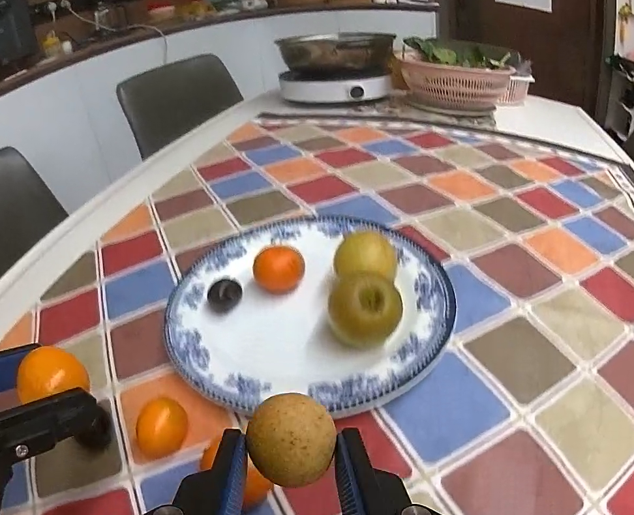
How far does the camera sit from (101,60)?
100.5 cm

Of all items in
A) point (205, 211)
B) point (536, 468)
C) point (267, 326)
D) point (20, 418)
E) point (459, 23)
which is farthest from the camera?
point (459, 23)

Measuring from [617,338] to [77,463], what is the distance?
1.335 feet

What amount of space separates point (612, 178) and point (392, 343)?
53.3 centimetres

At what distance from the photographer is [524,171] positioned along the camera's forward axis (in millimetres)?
504

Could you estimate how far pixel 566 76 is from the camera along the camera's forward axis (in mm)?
1813

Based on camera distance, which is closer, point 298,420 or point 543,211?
point 298,420

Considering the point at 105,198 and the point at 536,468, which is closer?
the point at 536,468

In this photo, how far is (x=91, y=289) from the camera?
349 millimetres

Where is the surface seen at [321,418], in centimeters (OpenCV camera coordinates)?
(0.2, 4.8, 11.3)

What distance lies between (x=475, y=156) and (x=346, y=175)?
20.3 cm

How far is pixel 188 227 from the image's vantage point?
42.2 cm

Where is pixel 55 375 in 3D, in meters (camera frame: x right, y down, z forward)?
(-0.099, 0.041, 0.124)

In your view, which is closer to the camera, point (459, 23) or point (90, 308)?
point (90, 308)

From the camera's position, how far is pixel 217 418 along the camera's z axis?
225 mm

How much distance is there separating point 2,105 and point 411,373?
1074 millimetres

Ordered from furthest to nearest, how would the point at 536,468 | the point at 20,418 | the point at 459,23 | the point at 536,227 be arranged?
the point at 459,23 > the point at 536,227 > the point at 536,468 > the point at 20,418

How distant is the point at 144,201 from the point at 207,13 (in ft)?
5.652

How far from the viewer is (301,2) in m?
1.783

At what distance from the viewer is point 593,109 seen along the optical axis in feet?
5.829

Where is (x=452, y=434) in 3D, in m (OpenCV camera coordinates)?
(0.080, 0.098, 0.206)

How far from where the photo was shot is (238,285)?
0.983 feet

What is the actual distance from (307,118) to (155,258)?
461 mm
